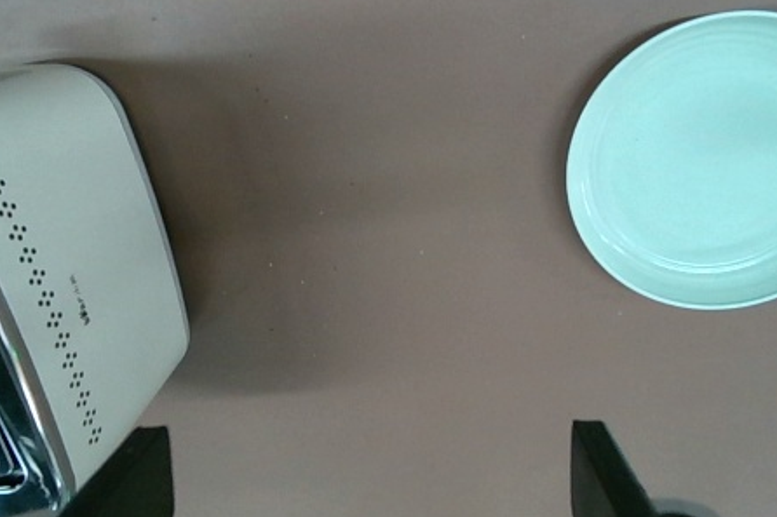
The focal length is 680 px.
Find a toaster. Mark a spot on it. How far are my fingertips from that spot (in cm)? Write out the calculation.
Where the fingertips would meet: pixel (376, 438), depth: about 16.4 cm
Toaster: pixel (4, 298), depth: about 33.4 cm
Ahead = object depth - fingertip depth = 33.4 - 16.4 = 17.0 cm
Right of the fingertips: about -19.6 cm
Down from the fingertips: about -0.5 cm
Straight-line distance = sqrt(ahead^2 + right^2 + down^2) = sqrt(17.0^2 + (-19.6)^2 + (-0.5)^2) = 26.0 cm
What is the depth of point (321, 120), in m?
0.464
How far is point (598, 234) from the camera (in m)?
0.455
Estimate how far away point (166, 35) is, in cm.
45.3
